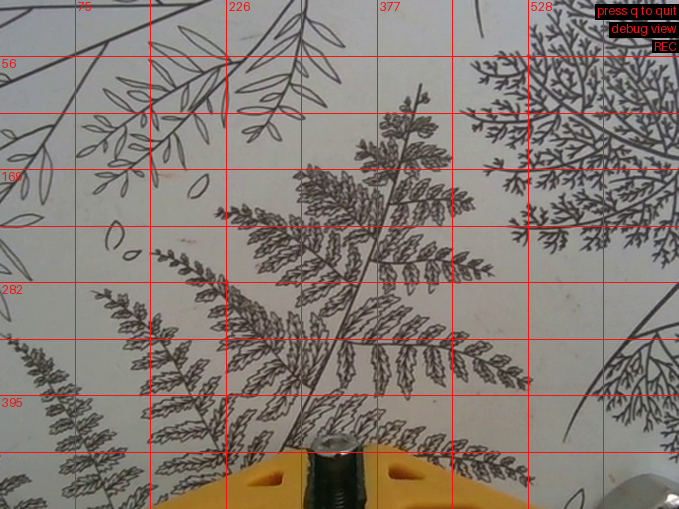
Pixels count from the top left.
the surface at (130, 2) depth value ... 3.5in
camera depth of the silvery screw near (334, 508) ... 3.4in
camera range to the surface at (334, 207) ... 3.6in
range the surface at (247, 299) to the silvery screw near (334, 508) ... 1.5in
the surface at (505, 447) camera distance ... 3.7in
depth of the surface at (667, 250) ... 3.7in
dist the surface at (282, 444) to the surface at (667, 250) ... 3.0in
